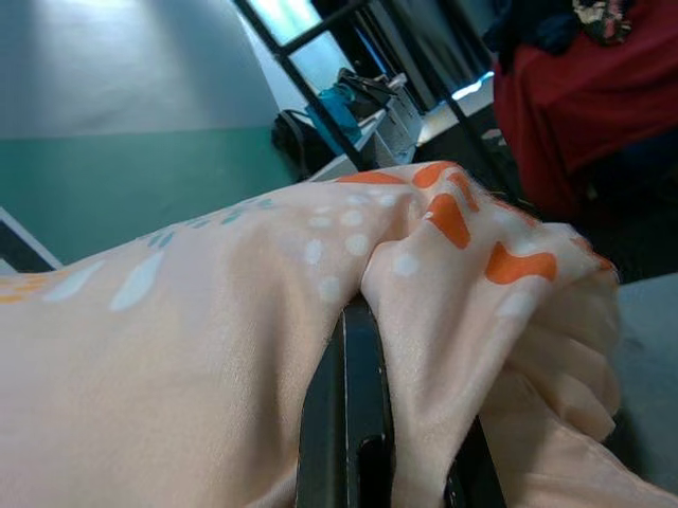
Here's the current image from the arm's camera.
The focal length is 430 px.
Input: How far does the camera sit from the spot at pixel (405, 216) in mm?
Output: 128 millimeters, roughly.
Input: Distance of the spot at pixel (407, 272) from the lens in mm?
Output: Estimated at 98 millimeters.
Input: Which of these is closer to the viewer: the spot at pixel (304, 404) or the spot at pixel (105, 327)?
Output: The spot at pixel (304, 404) is closer to the camera.
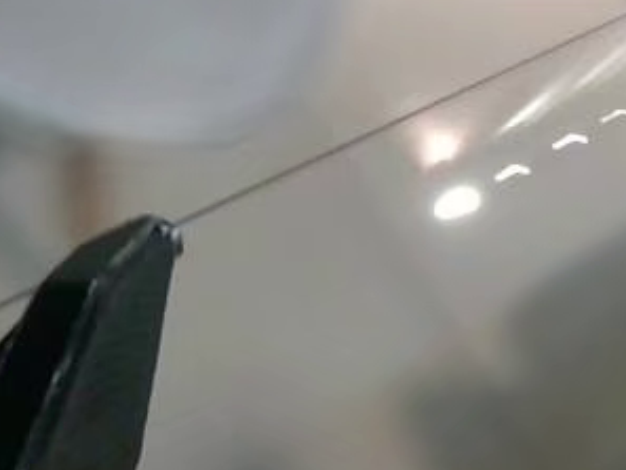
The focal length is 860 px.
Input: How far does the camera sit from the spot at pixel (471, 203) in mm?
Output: 1006 millimeters, roughly.
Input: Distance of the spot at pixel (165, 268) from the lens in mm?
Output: Estimated at 111 millimeters.
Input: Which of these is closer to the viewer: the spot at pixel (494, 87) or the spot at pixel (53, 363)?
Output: The spot at pixel (53, 363) is closer to the camera.
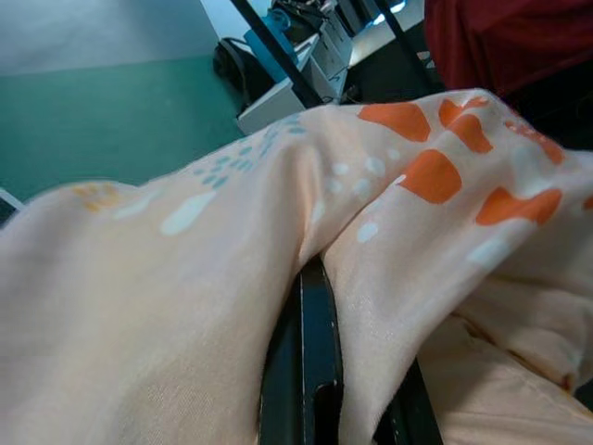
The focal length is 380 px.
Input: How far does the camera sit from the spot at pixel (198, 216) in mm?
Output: 134 millimeters, roughly.
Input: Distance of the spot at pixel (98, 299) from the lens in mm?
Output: Estimated at 118 millimeters.
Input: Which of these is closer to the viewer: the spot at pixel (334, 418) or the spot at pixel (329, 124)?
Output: The spot at pixel (334, 418) is closer to the camera.
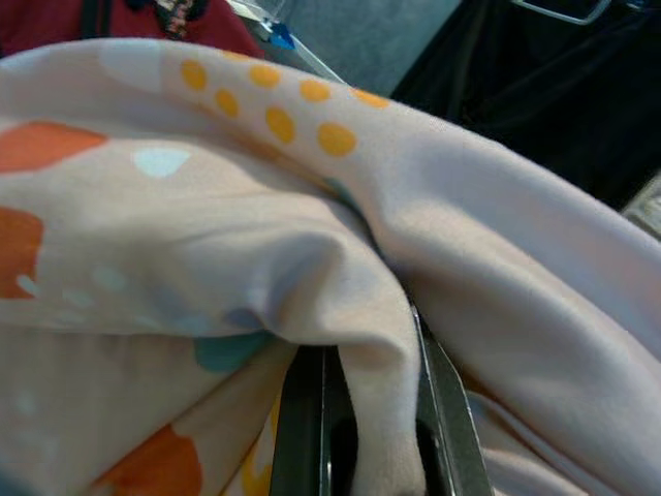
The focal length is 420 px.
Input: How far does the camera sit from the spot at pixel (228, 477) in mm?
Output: 93 millimeters, roughly.
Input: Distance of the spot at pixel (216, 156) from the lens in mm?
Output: Estimated at 81 millimeters.
